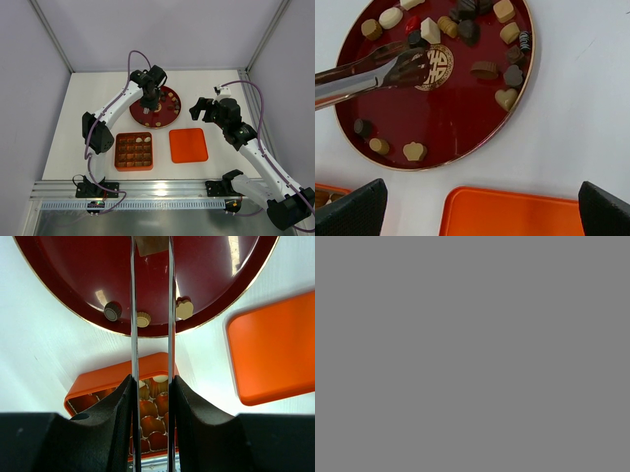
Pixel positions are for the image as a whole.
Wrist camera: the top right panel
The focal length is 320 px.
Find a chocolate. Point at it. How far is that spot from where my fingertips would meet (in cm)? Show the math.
Where the fingertips would meet: pixel (480, 187), depth ≈ 14.9 cm
Chocolate: pixel (506, 98), depth ≈ 38.0 cm
Forward = object depth - fingertip depth = 38.0 - 14.9 = 23.1 cm
Right of the fingertips ≈ 2.6 cm
Down from the fingertips ≈ -7.8 cm
Distance = √(forward² + right² + down²) = √(23.1² + 2.6² + (-7.8)²) = 24.5 cm
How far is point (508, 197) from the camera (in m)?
0.36
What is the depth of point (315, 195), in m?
0.41
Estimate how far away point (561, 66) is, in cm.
38.1
